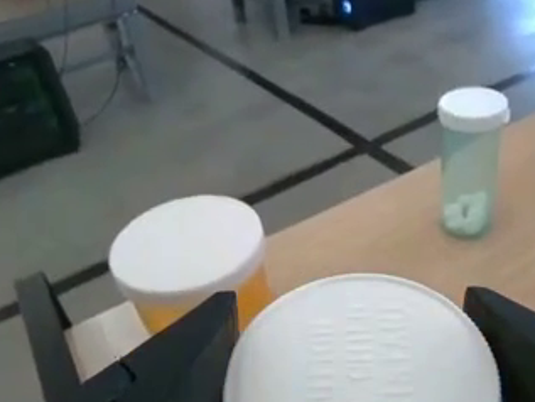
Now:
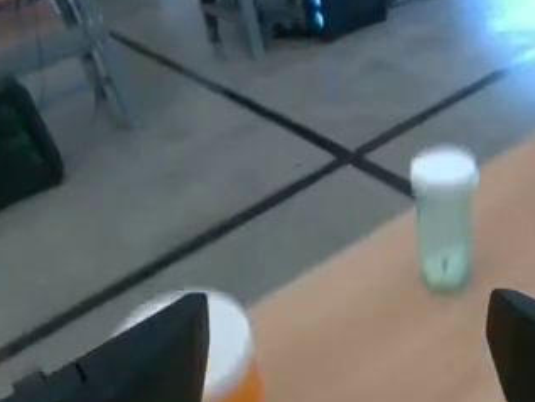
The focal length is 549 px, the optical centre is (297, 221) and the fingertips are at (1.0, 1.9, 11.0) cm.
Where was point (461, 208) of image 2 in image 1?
[488, 147]
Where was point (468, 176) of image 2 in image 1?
[499, 112]
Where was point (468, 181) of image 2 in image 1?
[498, 117]
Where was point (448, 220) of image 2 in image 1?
[472, 165]
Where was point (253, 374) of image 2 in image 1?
[261, 275]
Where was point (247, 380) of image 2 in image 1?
[253, 279]
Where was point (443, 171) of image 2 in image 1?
[472, 106]
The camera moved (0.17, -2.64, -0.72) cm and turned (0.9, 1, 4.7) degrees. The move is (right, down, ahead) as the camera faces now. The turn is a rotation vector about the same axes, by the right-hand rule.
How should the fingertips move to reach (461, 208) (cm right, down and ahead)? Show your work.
Match in image 1: (488, 147)
Lens distortion: small
Corrected for the turn = (488, 147) rotated by (-0.9, -1, -4.7) degrees = (471, 141)
Parallax in y = 141 - 208 = -67 px
Pixels from centre = 141 - 221 = -80 px
Depth = (focal length * move down - pixels from centre * move ahead) / parallax = (549 * (-2.64) - (-80) * (-0.72)) / (-67) = (-1449.36 - 57.6) / (-67) = -1506.96 / (-67) = 22.5 cm
Right of the camera = (x - centre x) * depth / focal length = (461 - 297) * 22.5 / 549 = 6.7 cm
Down from the camera = (y - centre y) * depth / focal length = (208 - 221) * 22.5 / 549 = -0.5 cm
Offset = (right, down, depth) - fingertips = (6.7, -0.5, 22.5) - (1.0, 1.9, 11.0) = (5.7, -2.4, 11.5) cm
If I closed now, would that point be between the fingertips? no
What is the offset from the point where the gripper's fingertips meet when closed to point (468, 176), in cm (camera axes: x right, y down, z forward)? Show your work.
Match in image 1: (499, 112)
Lens distortion: small
Corrected for the turn = (499, 112) rotated by (-0.9, -1, -4.7) degrees = (478, 106)
Parallax in y = 106 - 176 = -70 px
Pixels from centre = 106 - 221 = -115 px
Depth = (focal length * move down - pixels from centre * move ahead) / parallax = (549 * (-2.64) - (-115) * (-0.72)) / (-70) = (-1449.36 - 82.8) / (-70) = -1532.16 / (-70) = 21.9 cm
Right of the camera = (x - centre x) * depth / focal length = (468 - 297) * 21.9 / 549 = 6.8 cm
Down from the camera = (y - centre y) * depth / focal length = (176 - 221) * 21.9 / 549 = -1.8 cm
Offset = (right, down, depth) - fingertips = (6.8, -1.8, 21.9) - (1.0, 1.9, 11.0) = (5.8, -3.7, 10.9) cm
If I closed now, would that point be between the fingertips? no
